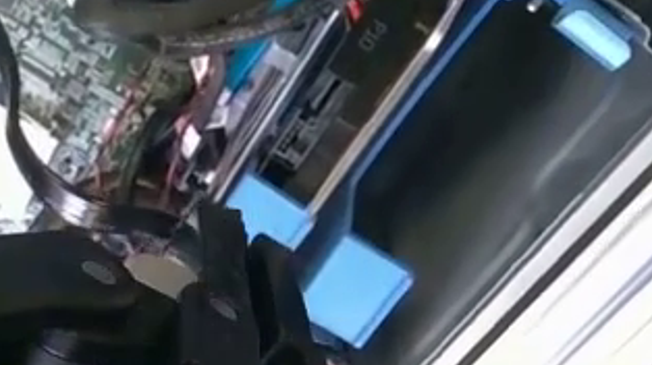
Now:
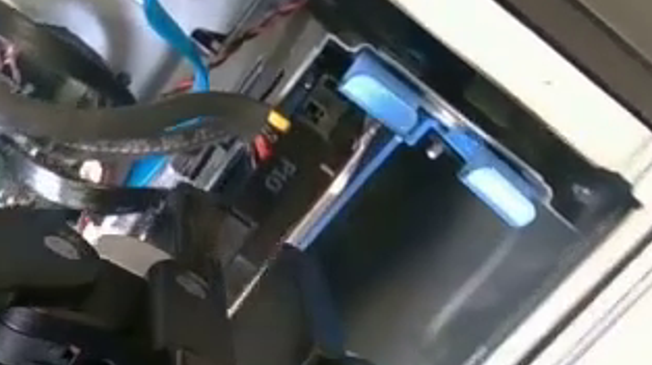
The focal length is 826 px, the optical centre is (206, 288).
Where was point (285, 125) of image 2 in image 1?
out of view
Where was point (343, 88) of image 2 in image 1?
out of view
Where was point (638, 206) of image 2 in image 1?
out of view
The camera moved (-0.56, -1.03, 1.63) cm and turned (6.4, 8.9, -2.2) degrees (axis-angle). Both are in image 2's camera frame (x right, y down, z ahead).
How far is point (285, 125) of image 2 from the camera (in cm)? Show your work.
In image 1: out of view, so can't triangulate
Depth: about 16.7 cm
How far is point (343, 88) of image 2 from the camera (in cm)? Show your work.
In image 1: out of view, so can't triangulate
Depth: about 16.0 cm
